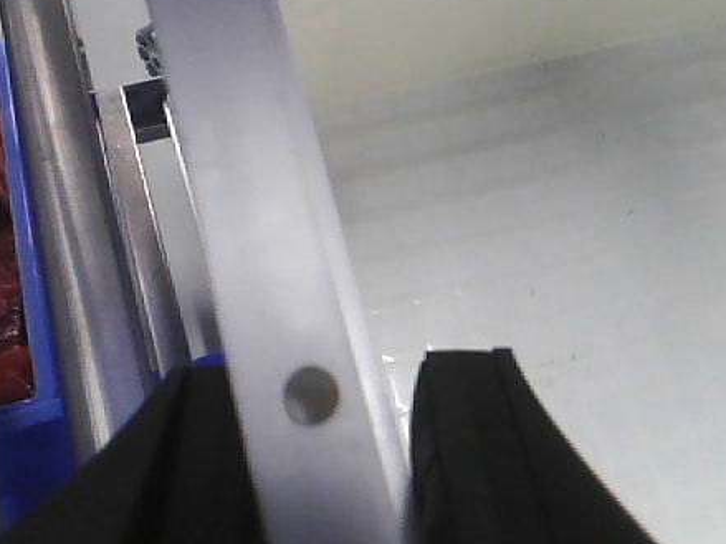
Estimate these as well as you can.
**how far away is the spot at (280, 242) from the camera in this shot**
Depth: 8.7 centimetres.

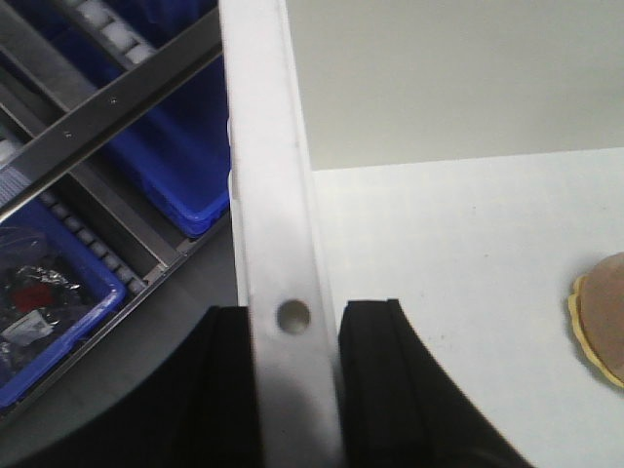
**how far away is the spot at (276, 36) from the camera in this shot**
Depth: 11.1 centimetres.

